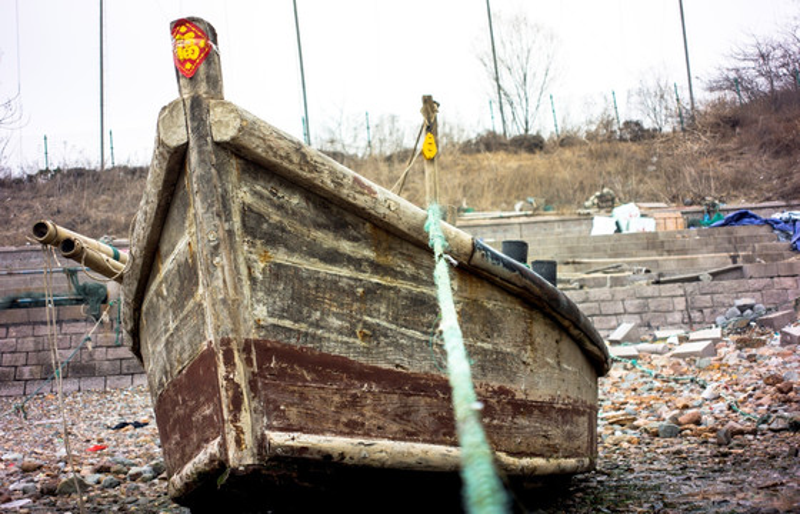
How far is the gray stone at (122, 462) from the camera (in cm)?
530.5
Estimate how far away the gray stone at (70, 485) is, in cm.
420.3
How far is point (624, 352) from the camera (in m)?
8.55
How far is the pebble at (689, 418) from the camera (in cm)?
505.9
